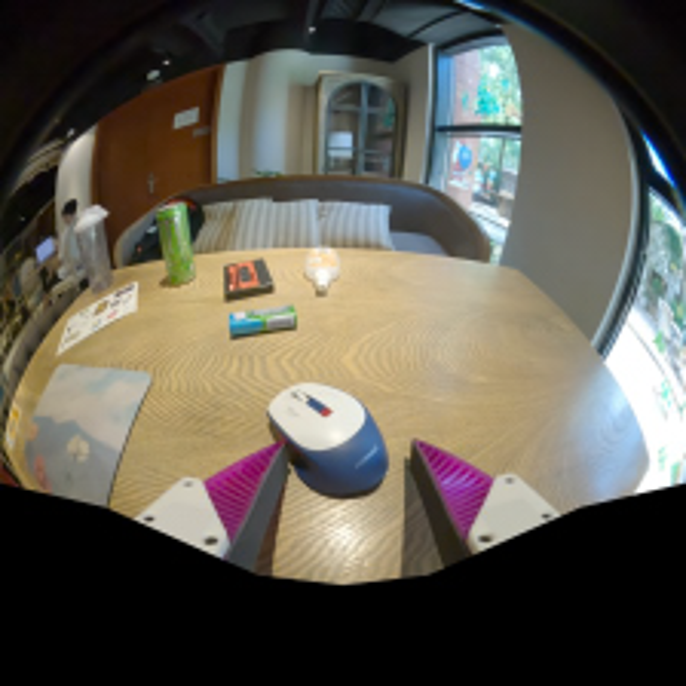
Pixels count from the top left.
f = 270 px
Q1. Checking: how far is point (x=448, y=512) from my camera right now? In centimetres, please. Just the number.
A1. 7.9

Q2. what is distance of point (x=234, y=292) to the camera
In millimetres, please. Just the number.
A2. 373

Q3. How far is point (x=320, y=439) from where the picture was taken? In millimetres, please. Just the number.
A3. 163

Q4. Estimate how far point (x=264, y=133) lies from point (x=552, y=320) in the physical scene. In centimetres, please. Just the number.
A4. 281.8

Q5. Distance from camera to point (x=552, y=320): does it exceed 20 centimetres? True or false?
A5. true

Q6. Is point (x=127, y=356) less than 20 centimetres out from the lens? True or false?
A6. false

